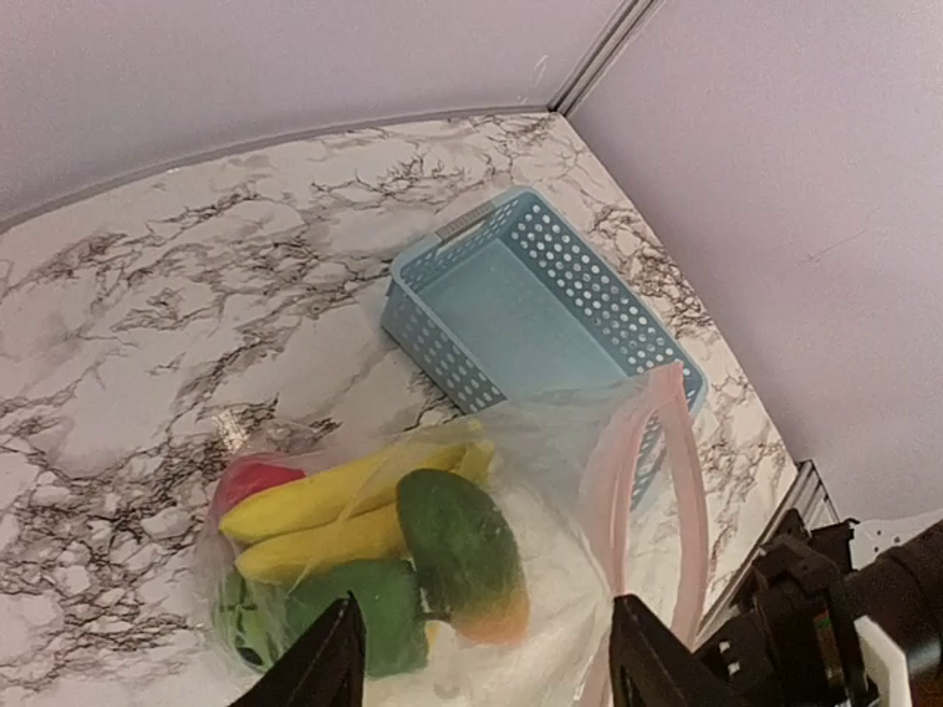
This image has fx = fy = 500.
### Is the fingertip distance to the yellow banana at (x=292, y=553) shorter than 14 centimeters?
No.

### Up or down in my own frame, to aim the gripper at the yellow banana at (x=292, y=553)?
Down.

